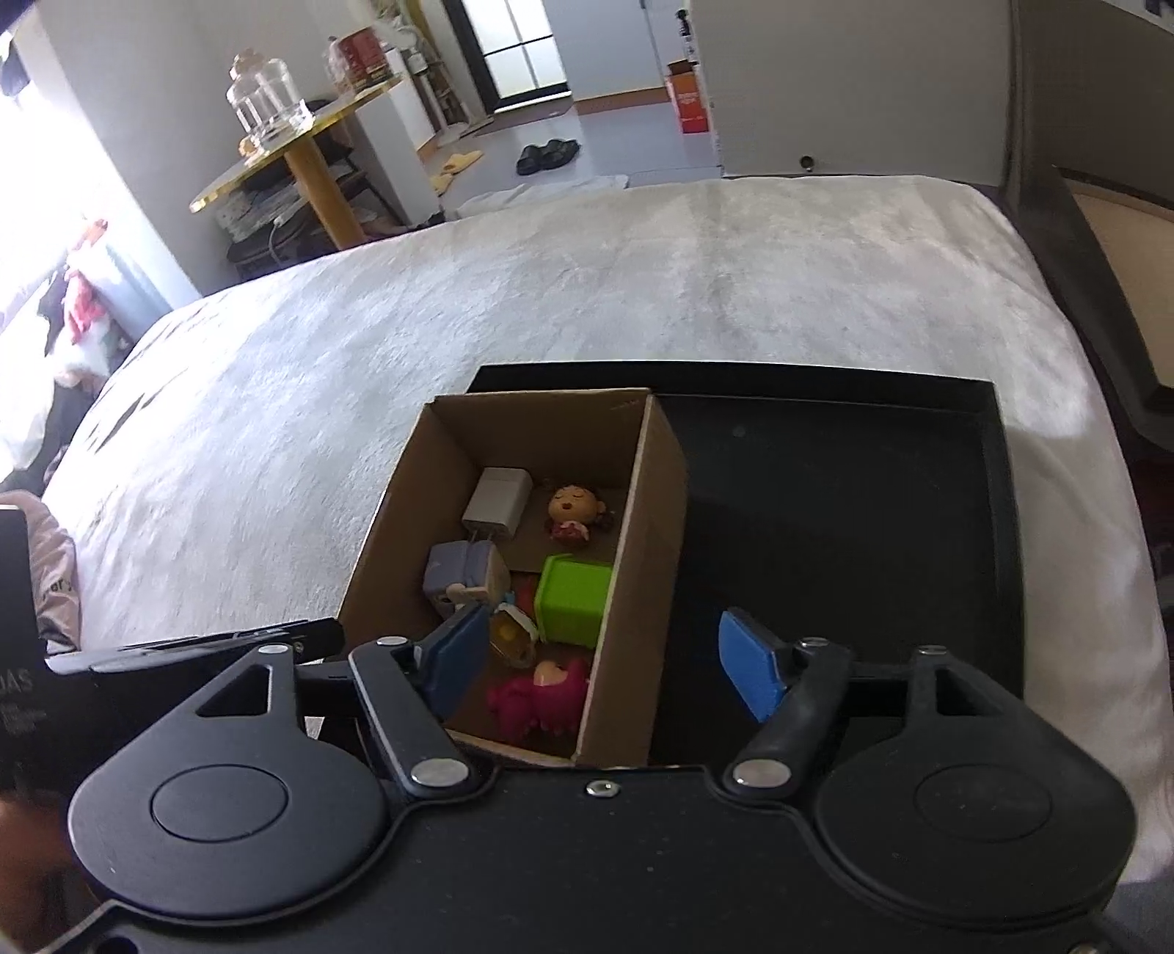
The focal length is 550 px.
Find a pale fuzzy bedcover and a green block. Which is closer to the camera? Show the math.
Pale fuzzy bedcover: at (218, 488), depth ≈ 52.4 cm
Green block: at (572, 588), depth ≈ 28.1 cm
Depths: 28.1 < 52.4
Answer: green block
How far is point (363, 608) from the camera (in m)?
0.276
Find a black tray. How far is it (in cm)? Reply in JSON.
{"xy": [853, 501], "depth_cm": 32.0}
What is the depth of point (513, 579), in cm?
34.6
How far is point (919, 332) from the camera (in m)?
0.394
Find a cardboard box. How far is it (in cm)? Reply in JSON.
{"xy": [609, 442], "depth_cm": 32.1}
